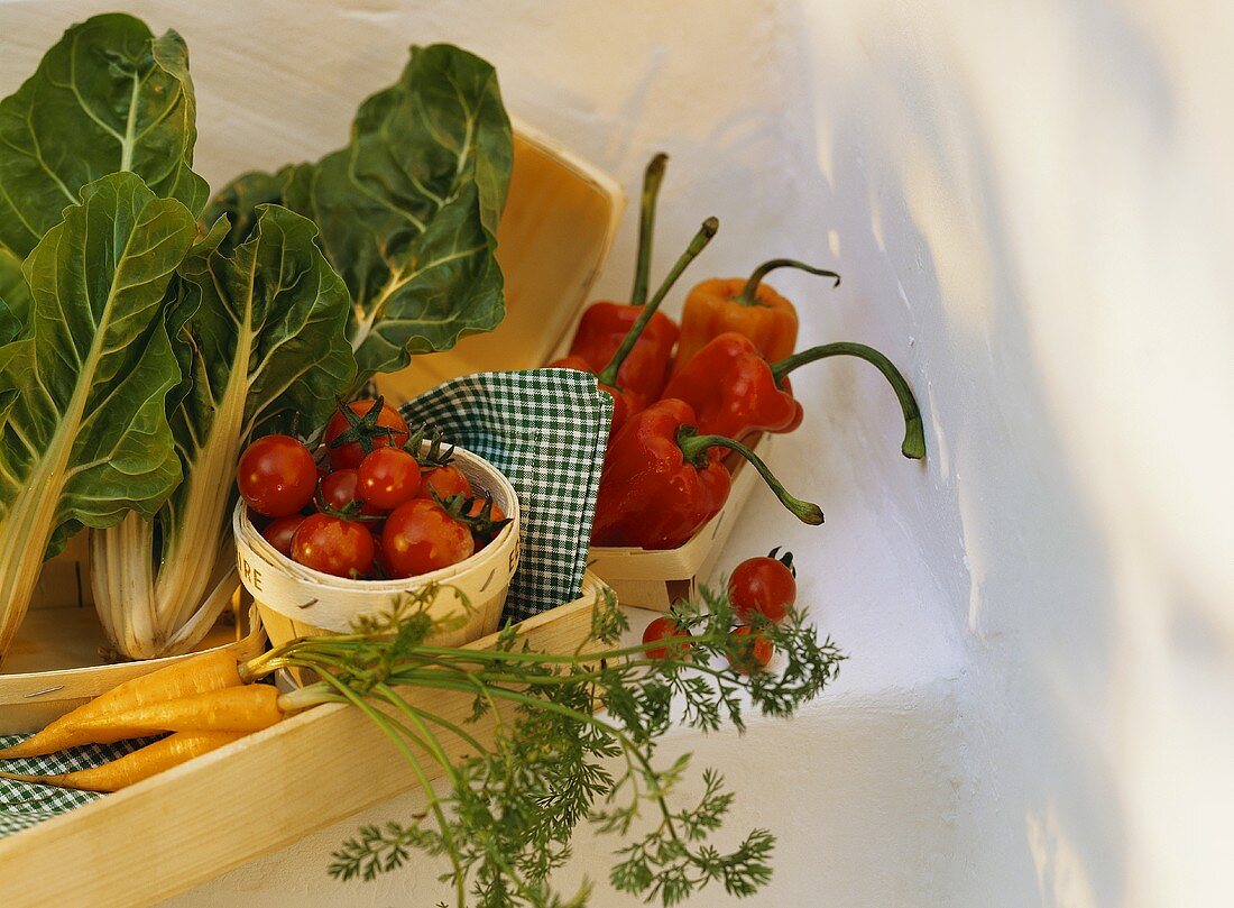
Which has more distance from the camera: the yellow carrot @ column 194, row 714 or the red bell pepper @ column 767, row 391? the red bell pepper
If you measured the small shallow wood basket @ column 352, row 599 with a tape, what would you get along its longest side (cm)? 10.4 cm
